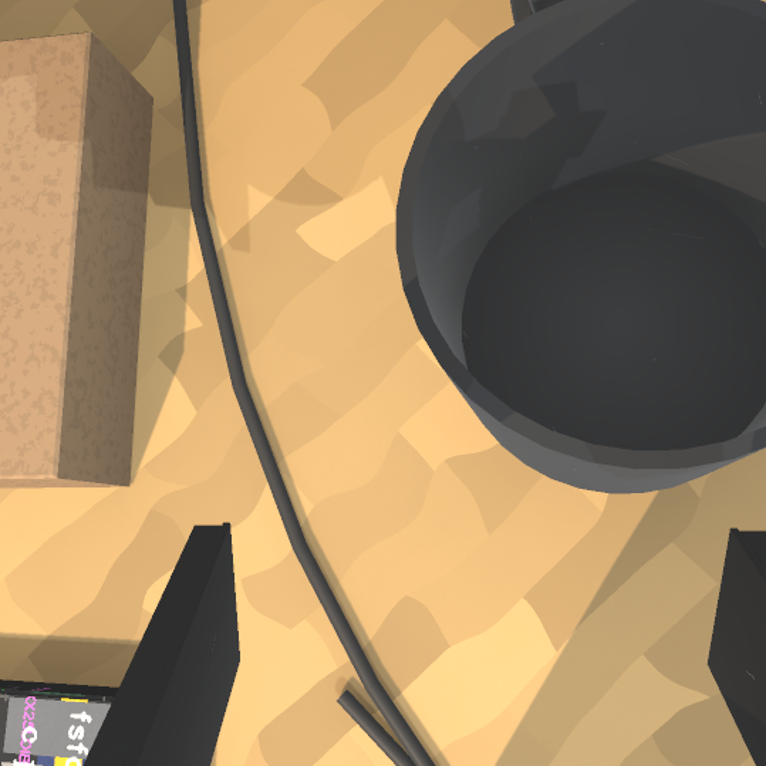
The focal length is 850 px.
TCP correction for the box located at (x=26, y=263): left by 10 cm, up by 2 cm
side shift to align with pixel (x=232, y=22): left by 6 cm
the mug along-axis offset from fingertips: 12 cm
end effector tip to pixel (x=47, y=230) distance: 15 cm
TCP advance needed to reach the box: 11 cm
